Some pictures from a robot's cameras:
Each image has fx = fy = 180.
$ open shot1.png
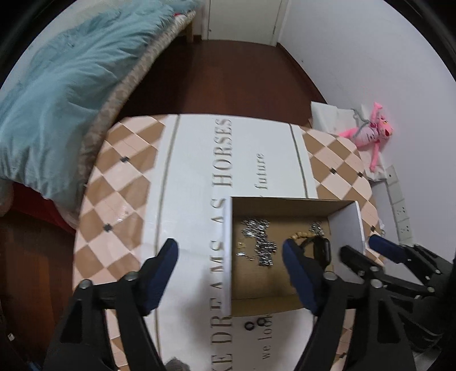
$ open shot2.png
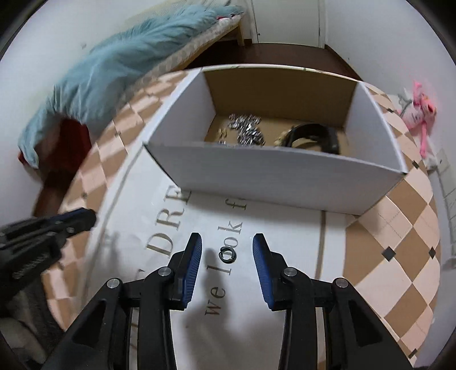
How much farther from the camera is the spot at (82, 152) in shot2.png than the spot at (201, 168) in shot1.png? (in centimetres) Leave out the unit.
14.8
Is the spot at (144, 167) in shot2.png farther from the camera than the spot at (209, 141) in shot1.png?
No.
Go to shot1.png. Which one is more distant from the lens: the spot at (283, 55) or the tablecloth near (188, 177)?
spot at (283, 55)
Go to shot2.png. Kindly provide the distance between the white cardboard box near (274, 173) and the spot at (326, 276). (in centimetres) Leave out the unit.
9.3
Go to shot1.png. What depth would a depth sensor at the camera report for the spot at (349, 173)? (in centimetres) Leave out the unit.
30.3
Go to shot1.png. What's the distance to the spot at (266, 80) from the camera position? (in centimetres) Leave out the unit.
116.0
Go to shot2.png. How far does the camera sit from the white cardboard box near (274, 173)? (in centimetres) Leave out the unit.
10.8
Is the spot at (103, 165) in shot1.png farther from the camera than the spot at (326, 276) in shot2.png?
Yes.
